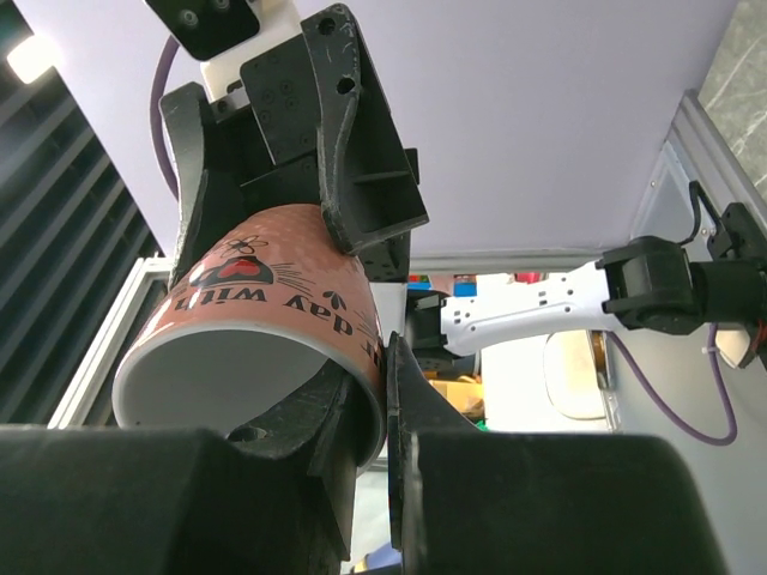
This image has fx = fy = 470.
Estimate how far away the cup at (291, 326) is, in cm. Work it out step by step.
Physical span ≈ 5.5 cm
Edge pixels: (158, 307), (380, 339)
Apparent span = √((380 − 158)² + (339 − 307)²) = 224 px
Distance from the camera = focal length × physical span ÷ apparent span = 470 × 5.5 ÷ 224 = 11.5 cm
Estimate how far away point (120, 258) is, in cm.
260.6
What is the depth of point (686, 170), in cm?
61.0
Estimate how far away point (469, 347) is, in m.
0.56
